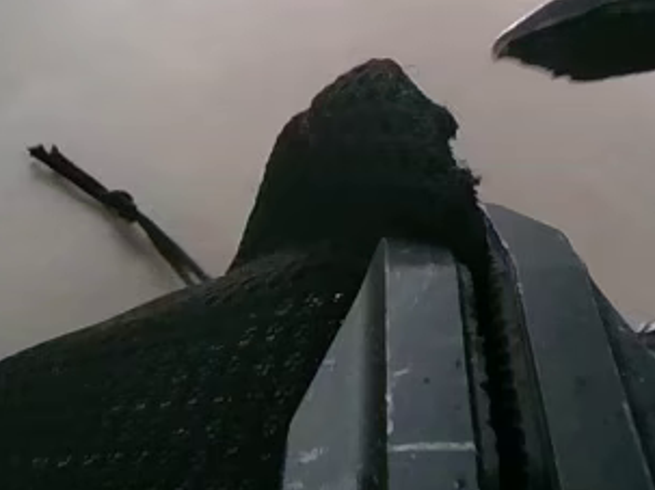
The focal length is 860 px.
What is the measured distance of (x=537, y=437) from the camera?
64 millimetres

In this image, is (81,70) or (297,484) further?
(81,70)

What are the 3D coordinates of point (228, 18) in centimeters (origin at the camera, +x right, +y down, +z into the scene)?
(-3.4, -7.8, 28.9)

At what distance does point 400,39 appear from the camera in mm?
331

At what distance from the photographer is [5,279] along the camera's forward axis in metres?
0.190

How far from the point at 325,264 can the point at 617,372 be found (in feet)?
0.129

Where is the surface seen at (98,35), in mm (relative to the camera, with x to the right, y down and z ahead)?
(-68, -63, 253)

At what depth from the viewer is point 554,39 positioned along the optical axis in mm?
204

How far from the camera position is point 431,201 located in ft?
0.294

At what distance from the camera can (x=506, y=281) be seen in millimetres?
78

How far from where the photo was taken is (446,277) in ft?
0.255

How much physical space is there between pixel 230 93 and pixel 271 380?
0.182 m

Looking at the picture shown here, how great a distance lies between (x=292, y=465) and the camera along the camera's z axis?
0.206ft

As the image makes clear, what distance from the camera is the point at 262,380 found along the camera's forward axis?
0.095 m

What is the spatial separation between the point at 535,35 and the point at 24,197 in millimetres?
128

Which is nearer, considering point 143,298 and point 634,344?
point 634,344

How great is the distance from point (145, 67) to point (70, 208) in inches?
2.46

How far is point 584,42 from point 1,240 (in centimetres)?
14.7

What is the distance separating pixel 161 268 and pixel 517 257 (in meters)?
0.144

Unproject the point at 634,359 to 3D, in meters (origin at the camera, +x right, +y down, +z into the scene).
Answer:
(0.025, 0.009, 0.070)
